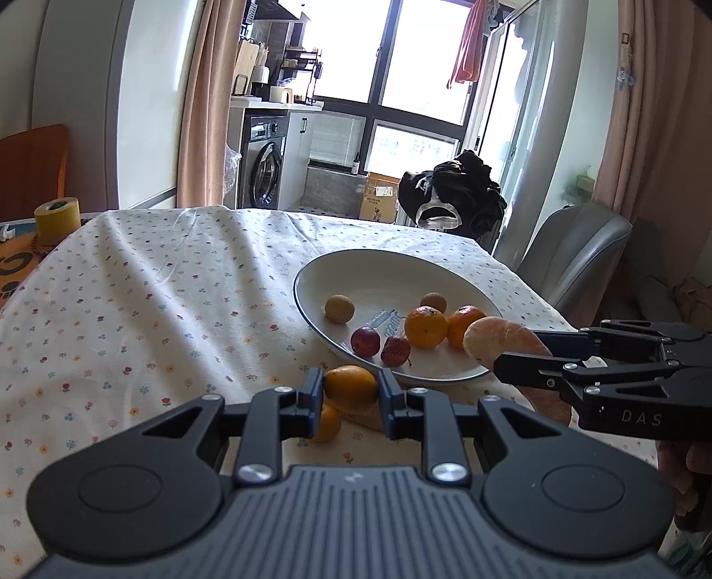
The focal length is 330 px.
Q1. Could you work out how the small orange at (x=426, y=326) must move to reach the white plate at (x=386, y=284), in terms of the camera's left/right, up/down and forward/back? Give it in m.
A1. 0.027 left, 0.041 up, 0.083 forward

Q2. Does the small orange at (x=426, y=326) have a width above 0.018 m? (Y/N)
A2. Y

